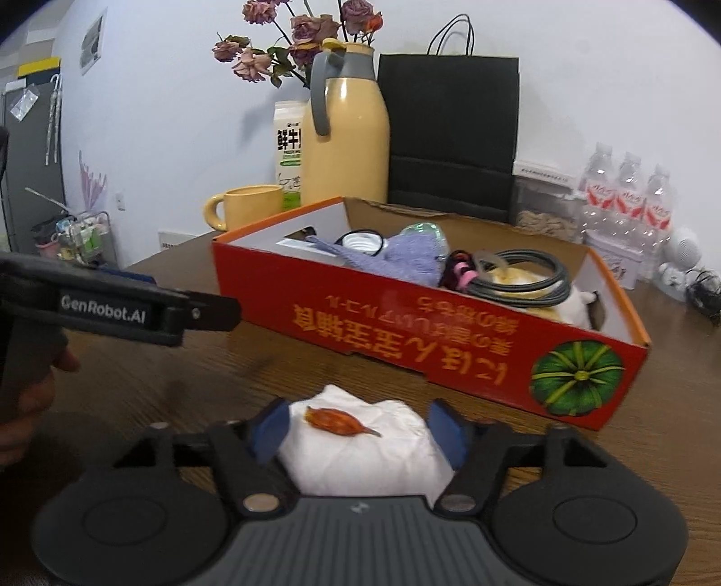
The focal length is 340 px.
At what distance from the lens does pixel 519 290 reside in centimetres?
21.9

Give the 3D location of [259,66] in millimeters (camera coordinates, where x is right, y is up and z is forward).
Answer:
(-181, 460, 445)

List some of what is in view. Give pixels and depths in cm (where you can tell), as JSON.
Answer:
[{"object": "crumpled white tissue", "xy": [365, 446]}, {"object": "small orange-red scrap", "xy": [336, 419], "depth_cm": 16.1}]

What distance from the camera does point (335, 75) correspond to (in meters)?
0.385

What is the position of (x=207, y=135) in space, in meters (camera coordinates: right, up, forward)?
(-0.469, 0.580, 0.828)

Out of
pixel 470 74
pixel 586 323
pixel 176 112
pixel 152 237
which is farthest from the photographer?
pixel 152 237

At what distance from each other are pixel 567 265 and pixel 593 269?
5.4 cm

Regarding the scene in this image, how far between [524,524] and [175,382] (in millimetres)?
230

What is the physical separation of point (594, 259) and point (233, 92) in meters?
0.944

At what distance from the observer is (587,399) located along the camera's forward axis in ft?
0.558

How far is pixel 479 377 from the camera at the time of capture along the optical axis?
0.201 metres

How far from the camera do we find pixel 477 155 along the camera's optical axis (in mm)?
463

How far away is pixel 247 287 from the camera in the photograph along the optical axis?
258 millimetres

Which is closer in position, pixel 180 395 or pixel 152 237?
pixel 180 395

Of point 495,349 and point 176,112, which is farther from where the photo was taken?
point 176,112

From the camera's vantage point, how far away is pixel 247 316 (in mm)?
277

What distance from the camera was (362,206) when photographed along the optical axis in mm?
421

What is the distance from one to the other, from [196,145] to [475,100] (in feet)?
2.839
